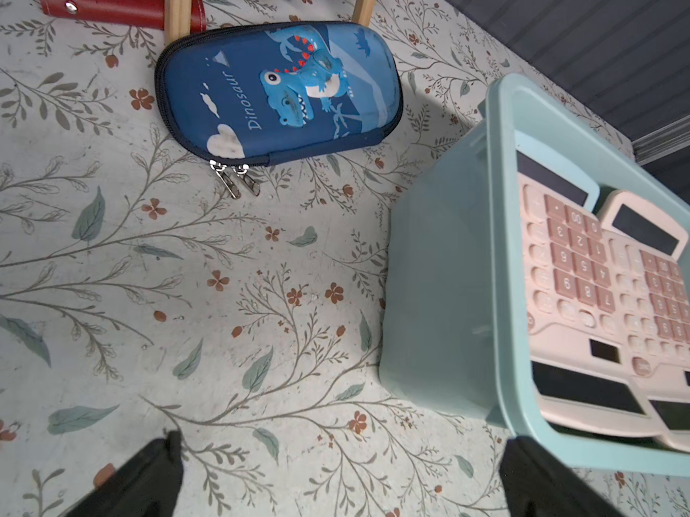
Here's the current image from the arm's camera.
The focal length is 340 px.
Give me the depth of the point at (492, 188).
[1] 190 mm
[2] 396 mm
[1] 190 mm
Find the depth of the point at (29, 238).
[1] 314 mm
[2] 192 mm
[2] 192 mm
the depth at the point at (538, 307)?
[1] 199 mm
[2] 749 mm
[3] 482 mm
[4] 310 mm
[1] 199 mm
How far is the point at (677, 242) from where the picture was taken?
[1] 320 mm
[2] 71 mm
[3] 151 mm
[1] 320 mm
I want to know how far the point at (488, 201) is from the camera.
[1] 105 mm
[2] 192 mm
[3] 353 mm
[2] 192 mm
